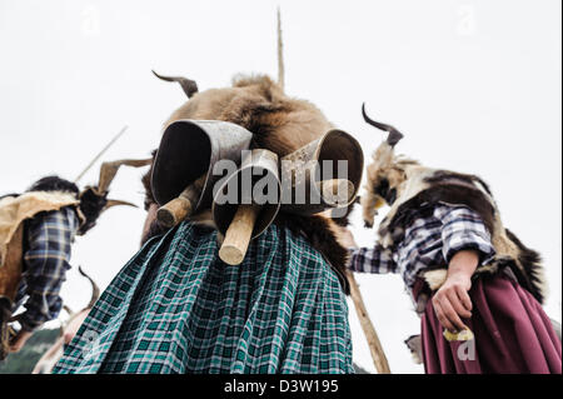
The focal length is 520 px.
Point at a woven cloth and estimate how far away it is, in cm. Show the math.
Location: (217, 312)
Edges: (84, 322), (344, 302)
Span in pixels = √((344 − 84)² + (322 − 302)²) = 261 px
Actual span ≈ 64.4 cm
Depth = focal length × actual span / span in pixels = 520 × 64.4 / 261 = 128.3 cm
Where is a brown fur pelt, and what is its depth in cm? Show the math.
Location: (270, 135)
Edges: (225, 88), (348, 290)
Span in pixels = √((348 − 225)² + (290 − 88)²) = 237 px
Actual span ≈ 71.9 cm
Depth = focal length × actual span / span in pixels = 520 × 71.9 / 237 = 157.8 cm
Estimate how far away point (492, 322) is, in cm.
182.5
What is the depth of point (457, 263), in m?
1.865
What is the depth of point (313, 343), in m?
1.278
